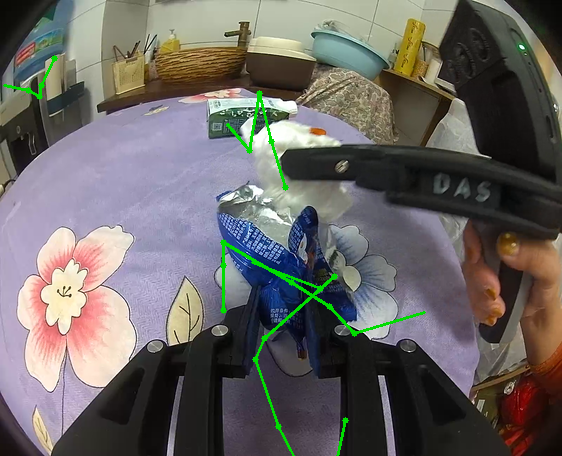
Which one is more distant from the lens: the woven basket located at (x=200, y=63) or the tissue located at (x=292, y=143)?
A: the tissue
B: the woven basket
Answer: B
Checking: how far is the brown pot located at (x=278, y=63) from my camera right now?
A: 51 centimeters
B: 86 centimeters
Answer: A
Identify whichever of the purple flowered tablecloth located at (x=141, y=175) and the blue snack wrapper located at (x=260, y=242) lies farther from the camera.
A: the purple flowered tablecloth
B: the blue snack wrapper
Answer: A
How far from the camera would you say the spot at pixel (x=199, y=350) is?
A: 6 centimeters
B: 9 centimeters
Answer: A
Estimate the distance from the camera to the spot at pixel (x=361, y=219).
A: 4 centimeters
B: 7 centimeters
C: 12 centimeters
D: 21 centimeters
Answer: D
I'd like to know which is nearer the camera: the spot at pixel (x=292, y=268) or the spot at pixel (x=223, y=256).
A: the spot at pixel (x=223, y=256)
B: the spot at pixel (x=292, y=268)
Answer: B
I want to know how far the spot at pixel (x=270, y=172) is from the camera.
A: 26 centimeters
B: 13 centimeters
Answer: B
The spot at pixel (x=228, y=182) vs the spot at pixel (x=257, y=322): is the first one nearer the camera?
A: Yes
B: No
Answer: B
